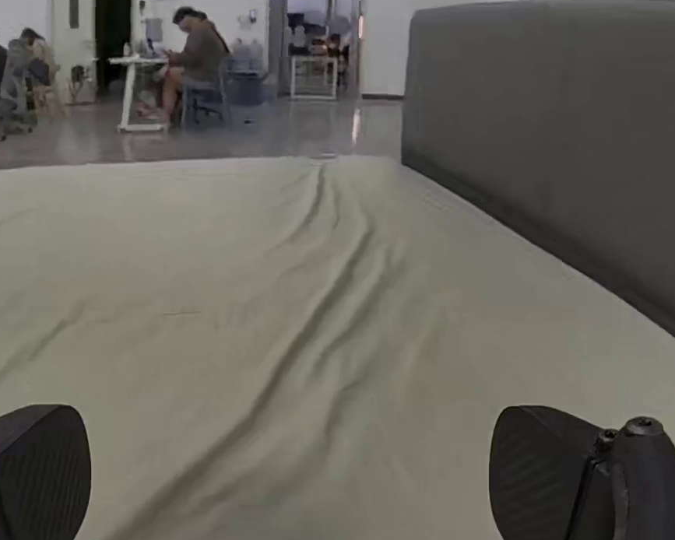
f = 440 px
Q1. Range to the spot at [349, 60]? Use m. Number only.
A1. 6.90

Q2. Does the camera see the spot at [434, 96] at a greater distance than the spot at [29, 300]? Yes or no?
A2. yes

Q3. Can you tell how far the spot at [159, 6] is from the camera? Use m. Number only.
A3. 5.44

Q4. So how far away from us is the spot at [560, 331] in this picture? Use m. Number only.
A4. 0.60

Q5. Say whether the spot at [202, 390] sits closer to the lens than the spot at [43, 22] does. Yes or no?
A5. yes

